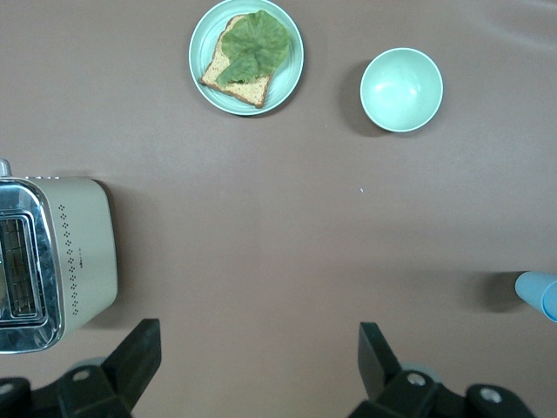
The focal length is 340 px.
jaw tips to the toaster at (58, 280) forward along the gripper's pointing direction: 0.306 m
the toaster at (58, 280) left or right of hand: Left
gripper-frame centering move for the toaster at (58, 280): Left: 0.307 m / down: 0.062 m
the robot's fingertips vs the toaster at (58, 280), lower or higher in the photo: Lower
